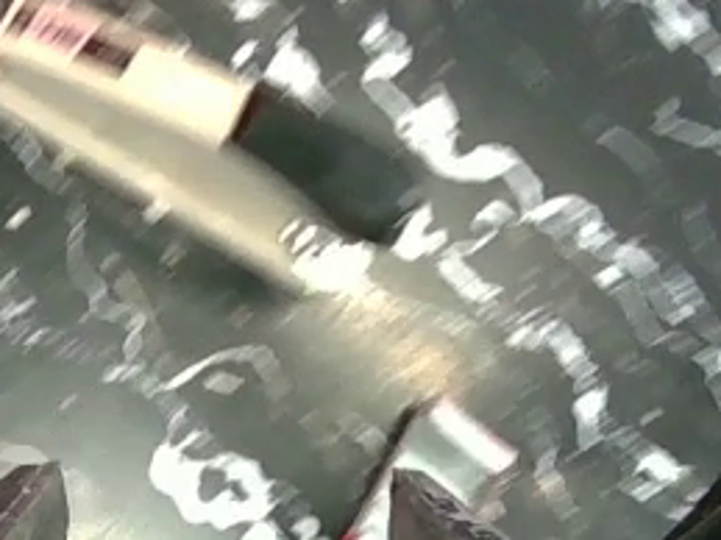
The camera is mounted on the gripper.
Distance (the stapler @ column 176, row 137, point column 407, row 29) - 5.5 in.
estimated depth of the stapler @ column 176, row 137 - 13.6 in.
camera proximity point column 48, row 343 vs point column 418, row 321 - Point column 48, row 343.
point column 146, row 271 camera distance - 14.6 in.
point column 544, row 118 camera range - 18.4 in.
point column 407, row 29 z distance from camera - 17.6 in.
